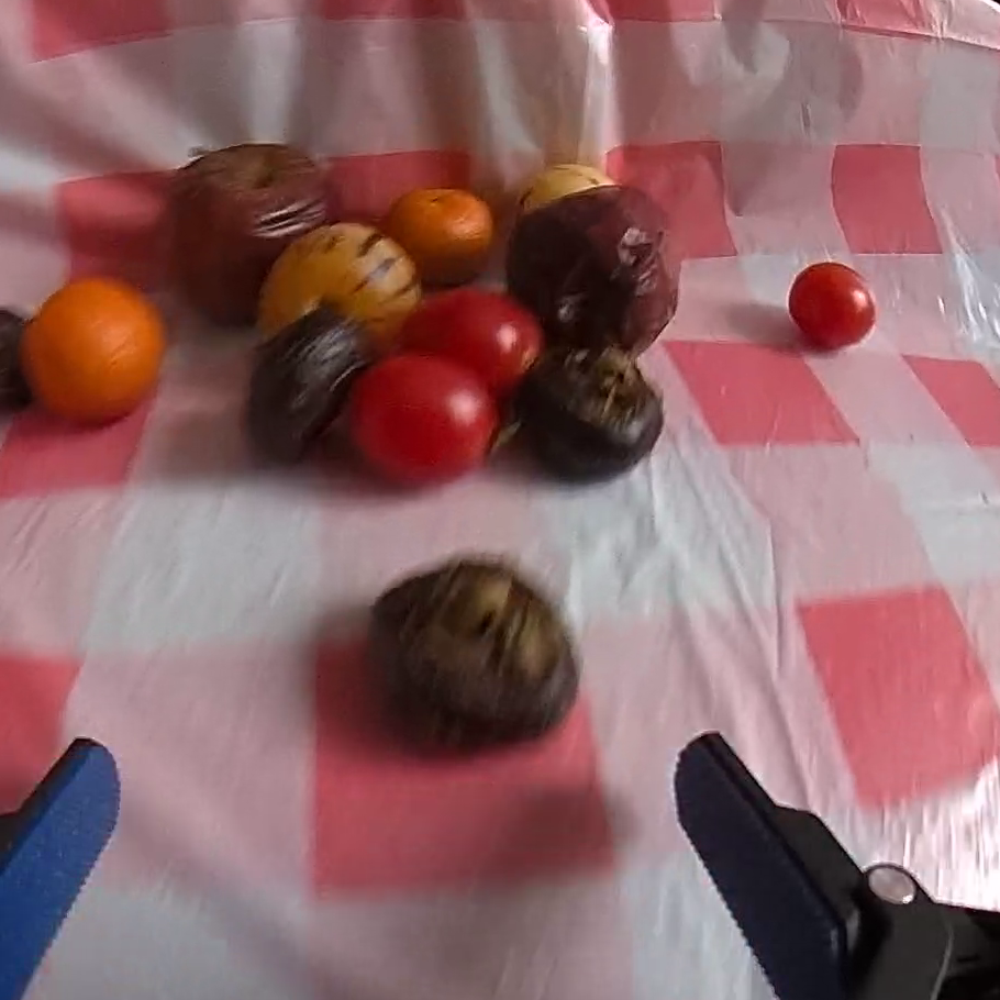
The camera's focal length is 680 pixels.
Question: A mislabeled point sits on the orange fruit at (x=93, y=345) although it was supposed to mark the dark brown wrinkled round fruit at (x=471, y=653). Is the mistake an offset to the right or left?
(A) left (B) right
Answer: A

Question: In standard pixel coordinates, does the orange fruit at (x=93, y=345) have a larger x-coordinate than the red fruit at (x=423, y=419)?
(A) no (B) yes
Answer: A

